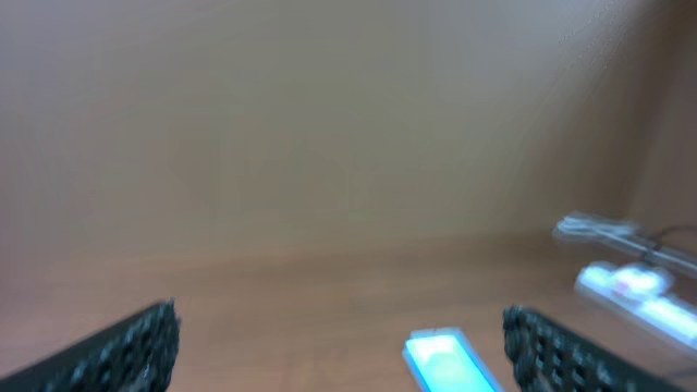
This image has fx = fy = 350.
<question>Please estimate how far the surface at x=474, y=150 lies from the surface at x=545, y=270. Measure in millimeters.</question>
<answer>approximately 270 millimeters</answer>
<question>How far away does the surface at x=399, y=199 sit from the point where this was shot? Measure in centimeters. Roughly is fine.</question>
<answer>approximately 72 centimeters</answer>
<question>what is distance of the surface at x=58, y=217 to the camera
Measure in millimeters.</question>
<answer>approximately 533 millimeters</answer>
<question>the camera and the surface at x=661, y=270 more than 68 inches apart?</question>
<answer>no</answer>
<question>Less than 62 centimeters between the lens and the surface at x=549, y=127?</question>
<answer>no</answer>
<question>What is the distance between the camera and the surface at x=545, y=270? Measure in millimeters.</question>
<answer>approximately 660 millimeters</answer>
